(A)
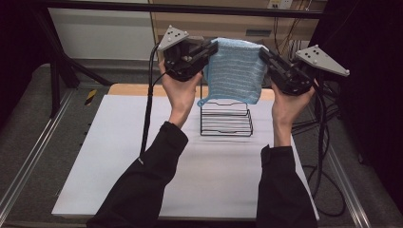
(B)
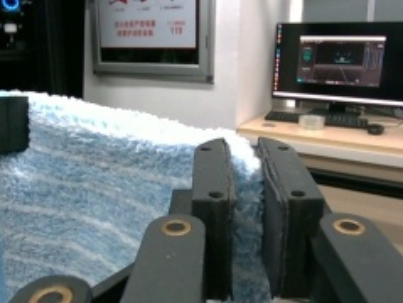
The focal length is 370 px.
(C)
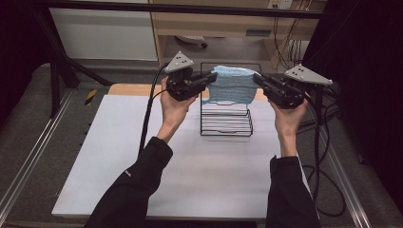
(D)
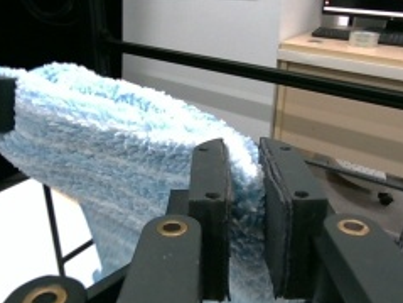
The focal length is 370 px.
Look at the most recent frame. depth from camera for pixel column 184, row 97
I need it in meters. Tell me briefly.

Roughly 1.73 metres.

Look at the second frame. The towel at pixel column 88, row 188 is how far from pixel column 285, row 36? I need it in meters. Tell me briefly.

approx 1.72 metres

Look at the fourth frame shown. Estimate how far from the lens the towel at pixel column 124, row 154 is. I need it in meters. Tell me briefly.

Depth: 0.13 metres.

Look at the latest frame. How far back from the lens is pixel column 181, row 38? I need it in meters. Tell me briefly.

Maybe 1.62 metres.

